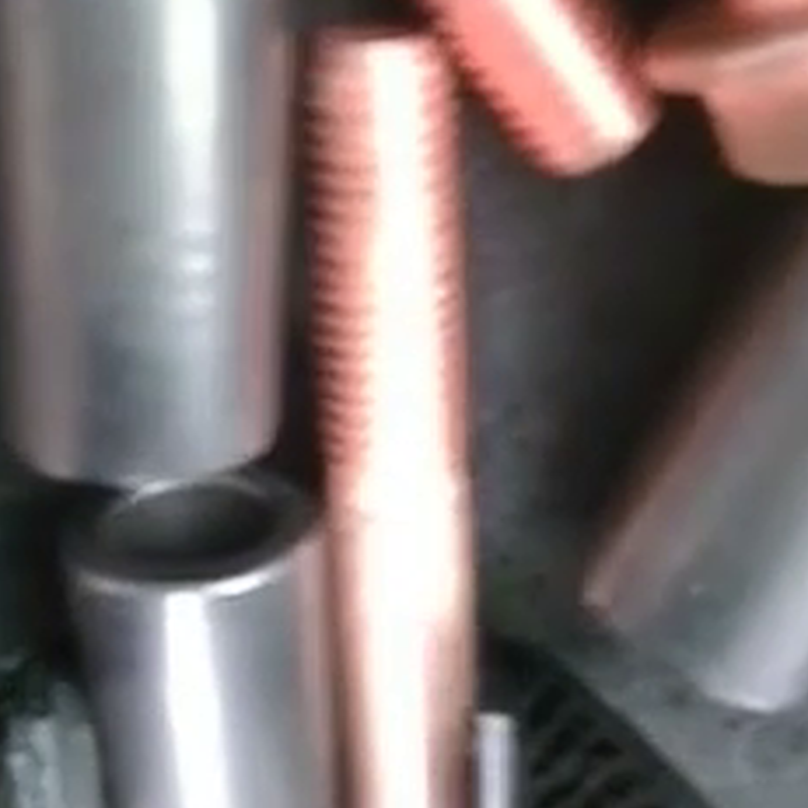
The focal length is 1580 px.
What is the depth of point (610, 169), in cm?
10.7
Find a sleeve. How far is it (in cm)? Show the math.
Position in the image: (218, 722)
Edge pixels: (104, 735), (331, 721)
Size in the image = √((331 - 104)² + (735 - 721)²) = 227 px
Real size ≈ 1.6 cm
Depth = focal length × real size / size in the image = 1580 × 1.6 / 227 = 11.1 cm
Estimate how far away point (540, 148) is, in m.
0.10
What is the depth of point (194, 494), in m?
0.10
